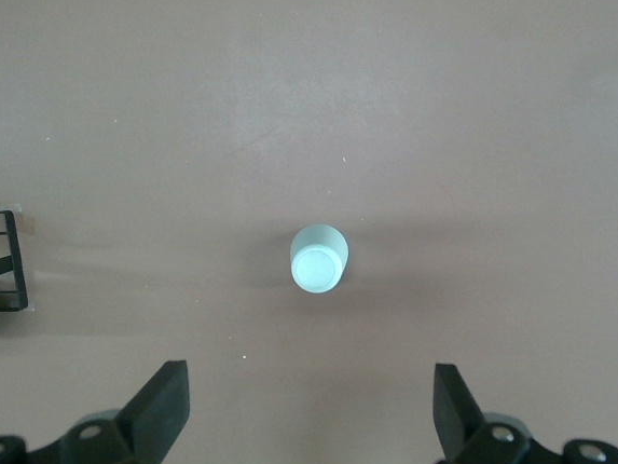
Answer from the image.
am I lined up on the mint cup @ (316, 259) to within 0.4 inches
No.
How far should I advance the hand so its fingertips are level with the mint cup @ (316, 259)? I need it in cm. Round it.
Approximately 30 centimeters.
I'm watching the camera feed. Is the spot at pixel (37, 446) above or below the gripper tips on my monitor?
Below.
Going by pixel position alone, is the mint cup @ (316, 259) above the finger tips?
Yes.
